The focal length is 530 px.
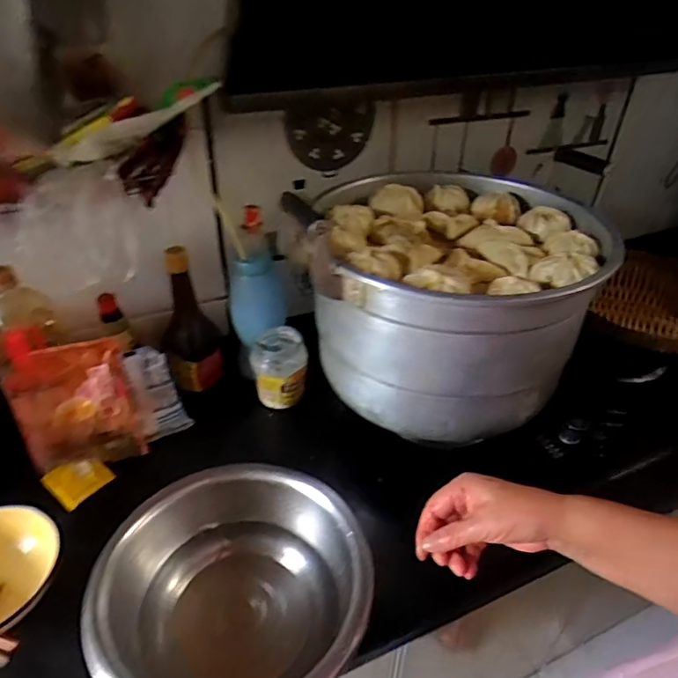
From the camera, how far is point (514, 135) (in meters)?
1.075

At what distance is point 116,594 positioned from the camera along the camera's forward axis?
529 millimetres

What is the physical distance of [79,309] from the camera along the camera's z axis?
0.813m

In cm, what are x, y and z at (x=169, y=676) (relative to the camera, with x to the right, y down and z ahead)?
(-16.4, 32.8, 51.3)

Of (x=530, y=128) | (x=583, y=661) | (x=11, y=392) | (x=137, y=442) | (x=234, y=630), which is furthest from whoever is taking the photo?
(x=583, y=661)

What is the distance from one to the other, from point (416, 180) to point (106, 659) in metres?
0.778

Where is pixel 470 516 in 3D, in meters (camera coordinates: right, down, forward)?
(0.117, 0.158, 0.470)

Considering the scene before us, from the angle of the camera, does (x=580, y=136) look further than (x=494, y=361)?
Yes

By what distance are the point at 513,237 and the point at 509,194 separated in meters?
0.142

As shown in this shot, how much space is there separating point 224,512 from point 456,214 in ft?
1.825

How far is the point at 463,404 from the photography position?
0.677 metres

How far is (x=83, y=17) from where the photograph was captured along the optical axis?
65.0 centimetres

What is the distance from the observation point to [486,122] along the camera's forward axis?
102.0cm

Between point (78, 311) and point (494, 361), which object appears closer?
point (494, 361)

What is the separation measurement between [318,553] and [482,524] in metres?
0.263

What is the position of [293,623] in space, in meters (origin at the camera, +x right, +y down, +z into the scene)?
(-0.051, 0.323, 0.600)

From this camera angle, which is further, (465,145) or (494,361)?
(465,145)

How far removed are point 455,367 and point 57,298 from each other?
0.587 meters

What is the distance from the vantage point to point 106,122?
1.966 feet

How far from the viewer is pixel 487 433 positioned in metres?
0.731

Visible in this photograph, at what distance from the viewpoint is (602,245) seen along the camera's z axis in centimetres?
73.4

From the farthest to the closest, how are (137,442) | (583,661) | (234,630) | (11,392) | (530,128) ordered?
1. (583,661)
2. (530,128)
3. (137,442)
4. (11,392)
5. (234,630)

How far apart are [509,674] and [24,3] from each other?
4.986ft
